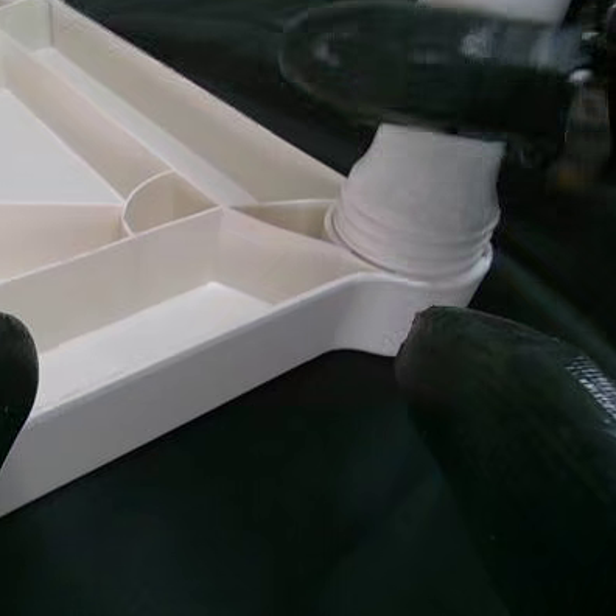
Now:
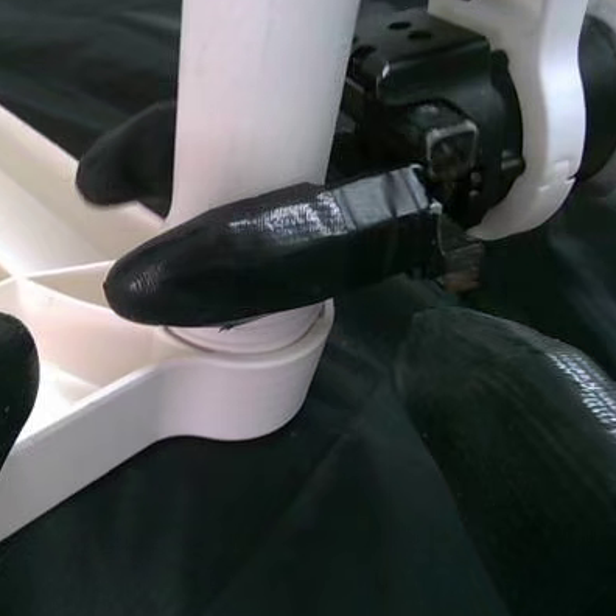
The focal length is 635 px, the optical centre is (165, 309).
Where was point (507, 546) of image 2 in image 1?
on the gripper
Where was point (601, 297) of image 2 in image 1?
out of view
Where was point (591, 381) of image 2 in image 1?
on the gripper
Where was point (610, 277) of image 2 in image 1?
out of view
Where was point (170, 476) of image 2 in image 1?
[335, 393]
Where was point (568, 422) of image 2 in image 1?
on the gripper
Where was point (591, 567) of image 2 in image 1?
on the gripper
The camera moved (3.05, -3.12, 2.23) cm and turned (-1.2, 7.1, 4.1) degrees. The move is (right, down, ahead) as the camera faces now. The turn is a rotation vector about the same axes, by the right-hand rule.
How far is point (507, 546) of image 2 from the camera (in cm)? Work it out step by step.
Match in image 1: it moves with the camera, so can't triangulate
Depth by eye ≈ 7.0 cm
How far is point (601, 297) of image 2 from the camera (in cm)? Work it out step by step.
Match in image 1: out of view, so can't triangulate
Depth by eye ≈ 25.5 cm
